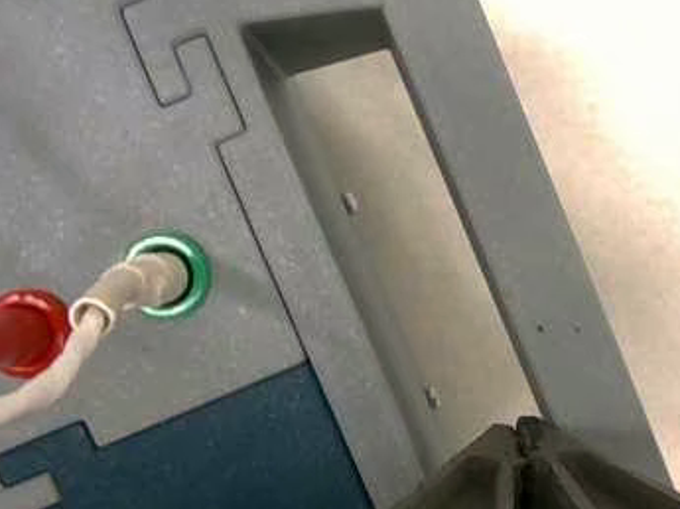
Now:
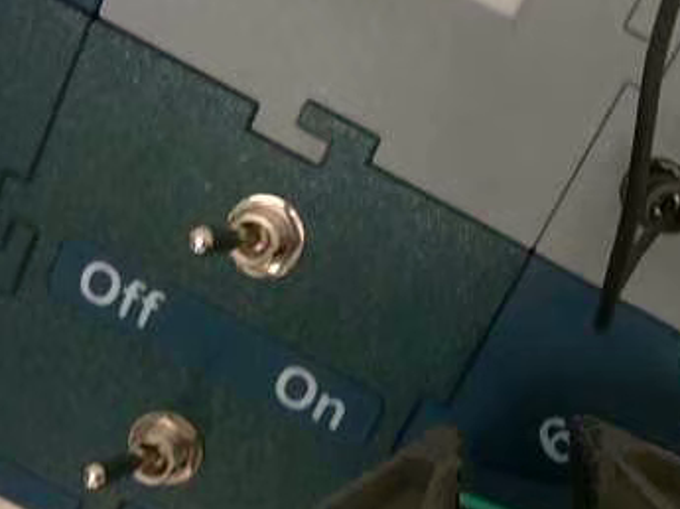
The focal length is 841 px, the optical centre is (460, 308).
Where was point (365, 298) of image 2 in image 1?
out of view
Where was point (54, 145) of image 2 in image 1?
out of view
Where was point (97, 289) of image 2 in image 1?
out of view
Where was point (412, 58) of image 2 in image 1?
out of view
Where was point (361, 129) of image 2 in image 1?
out of view
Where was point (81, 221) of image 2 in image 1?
out of view
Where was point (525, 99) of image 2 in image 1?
out of view
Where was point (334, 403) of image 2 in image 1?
out of view
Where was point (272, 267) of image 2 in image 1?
out of view
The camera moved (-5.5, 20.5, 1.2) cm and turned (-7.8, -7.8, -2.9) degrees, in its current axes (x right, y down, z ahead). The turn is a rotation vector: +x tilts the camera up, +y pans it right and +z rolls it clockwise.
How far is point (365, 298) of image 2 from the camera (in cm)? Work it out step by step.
Same point in image 1: out of view, so can't triangulate
Depth ≈ 17.6 cm
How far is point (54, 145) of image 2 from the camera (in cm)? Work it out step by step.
Same point in image 1: out of view, so can't triangulate
Depth ≈ 17.5 cm
